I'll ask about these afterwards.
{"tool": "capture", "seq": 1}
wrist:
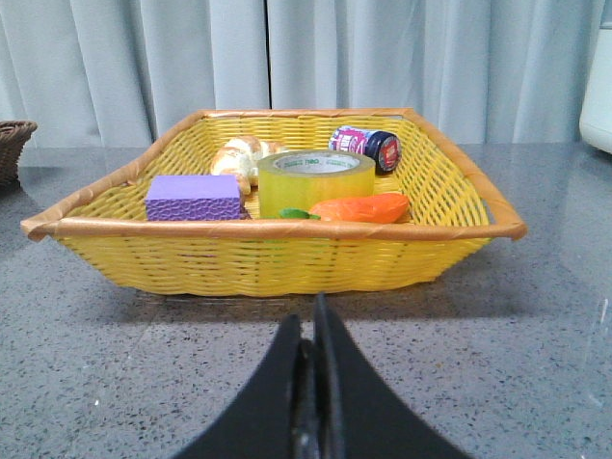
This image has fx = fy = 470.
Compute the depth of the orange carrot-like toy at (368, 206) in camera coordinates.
384 mm
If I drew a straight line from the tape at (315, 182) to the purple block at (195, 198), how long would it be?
119 mm
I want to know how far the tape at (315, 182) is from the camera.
395 mm
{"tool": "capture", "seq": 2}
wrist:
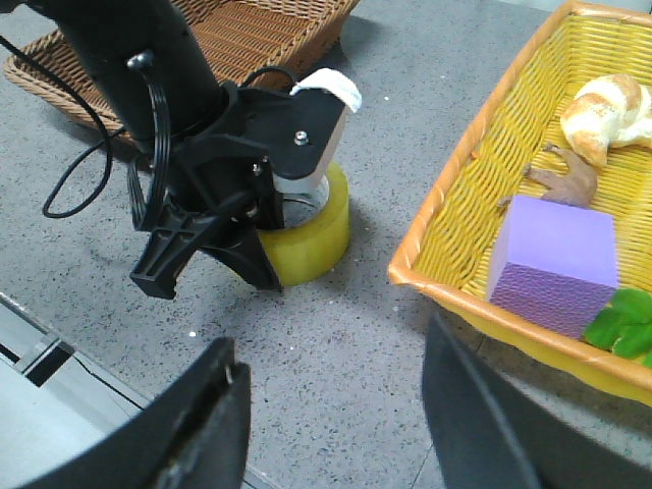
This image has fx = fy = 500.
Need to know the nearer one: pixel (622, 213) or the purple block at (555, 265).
the purple block at (555, 265)
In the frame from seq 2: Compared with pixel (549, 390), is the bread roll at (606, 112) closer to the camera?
no
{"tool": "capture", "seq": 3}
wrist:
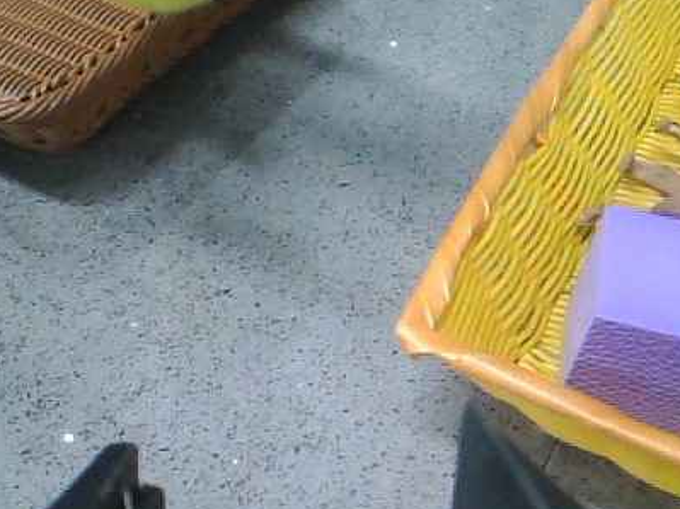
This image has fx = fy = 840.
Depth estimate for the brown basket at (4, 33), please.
534 mm
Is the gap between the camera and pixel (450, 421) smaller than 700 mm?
yes
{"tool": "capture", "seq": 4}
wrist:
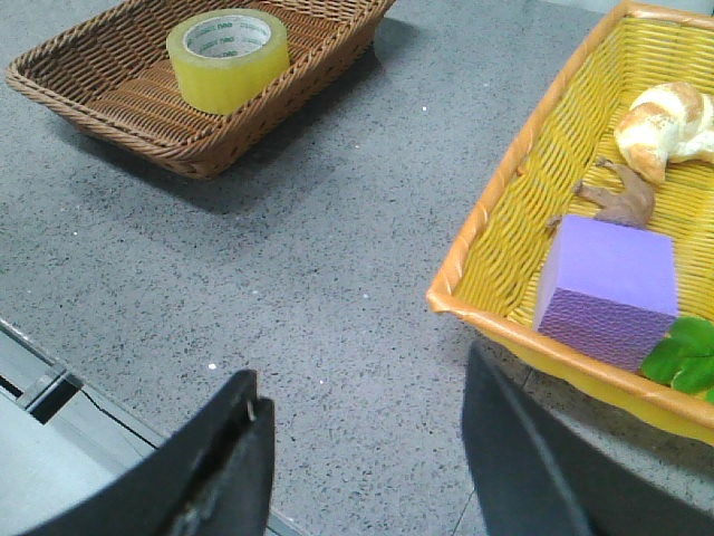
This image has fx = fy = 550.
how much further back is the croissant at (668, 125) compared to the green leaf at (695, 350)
107 mm
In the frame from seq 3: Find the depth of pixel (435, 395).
365 mm
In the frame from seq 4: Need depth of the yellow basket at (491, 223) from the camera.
344 mm
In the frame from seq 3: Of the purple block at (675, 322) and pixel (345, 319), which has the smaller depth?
the purple block at (675, 322)
